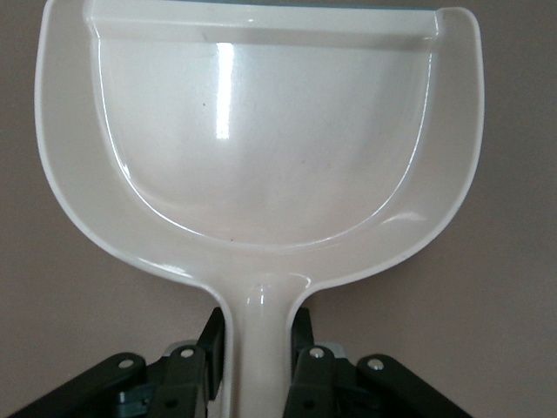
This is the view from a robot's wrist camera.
Measured from the camera, the empty dustpan at (x=261, y=140) is 22 cm away.
The z-distance from the camera to the spot at pixel (x=377, y=232) is 20 cm.
Of the spot at pixel (x=482, y=199) and the spot at pixel (x=196, y=249), the more remote from the camera is the spot at pixel (x=482, y=199).
In camera coordinates, the spot at pixel (x=153, y=108) has a depth of 22 cm.
The estimated depth of the spot at pixel (x=473, y=266) from the camera is 22 cm.
The z-distance from the camera to the spot at pixel (x=253, y=39) is 22 cm.
